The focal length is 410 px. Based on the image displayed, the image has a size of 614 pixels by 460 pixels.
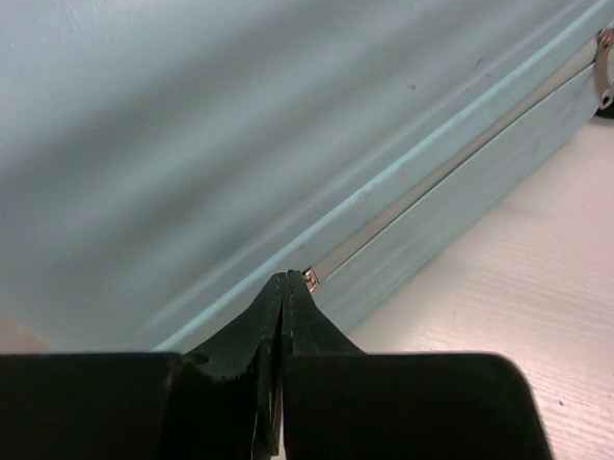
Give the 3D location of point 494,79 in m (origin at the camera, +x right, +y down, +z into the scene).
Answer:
(0.102, -0.083, 0.225)

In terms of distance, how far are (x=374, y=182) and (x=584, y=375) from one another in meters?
0.191

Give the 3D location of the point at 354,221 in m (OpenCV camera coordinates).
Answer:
(0.022, -0.004, 0.195)

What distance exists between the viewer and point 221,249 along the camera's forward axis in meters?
0.152

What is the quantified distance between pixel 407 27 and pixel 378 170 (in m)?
0.062

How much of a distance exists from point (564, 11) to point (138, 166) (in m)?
0.254

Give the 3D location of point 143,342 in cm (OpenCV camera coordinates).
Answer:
(-5.9, 4.1, 14.8)

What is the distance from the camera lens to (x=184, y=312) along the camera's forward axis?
0.153 m

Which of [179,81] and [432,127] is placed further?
[432,127]

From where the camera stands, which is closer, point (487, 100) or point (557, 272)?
point (487, 100)

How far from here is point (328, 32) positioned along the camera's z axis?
0.141 metres

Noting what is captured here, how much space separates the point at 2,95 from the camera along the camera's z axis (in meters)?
0.092

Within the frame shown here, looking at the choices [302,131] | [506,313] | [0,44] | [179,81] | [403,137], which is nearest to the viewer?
[0,44]

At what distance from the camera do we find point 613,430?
0.775 ft

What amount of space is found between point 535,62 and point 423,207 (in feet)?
0.345

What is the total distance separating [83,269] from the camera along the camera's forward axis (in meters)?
0.122

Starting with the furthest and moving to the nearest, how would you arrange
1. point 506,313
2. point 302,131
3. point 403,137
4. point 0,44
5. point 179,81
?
point 506,313 → point 403,137 → point 302,131 → point 179,81 → point 0,44

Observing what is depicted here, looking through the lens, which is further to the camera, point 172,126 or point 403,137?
point 403,137

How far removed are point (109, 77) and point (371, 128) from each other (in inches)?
4.23

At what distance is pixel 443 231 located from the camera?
29.3 centimetres

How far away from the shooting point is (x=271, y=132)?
0.472 feet

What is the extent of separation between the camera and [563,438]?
0.778ft

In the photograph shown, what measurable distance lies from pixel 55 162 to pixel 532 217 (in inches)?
12.94
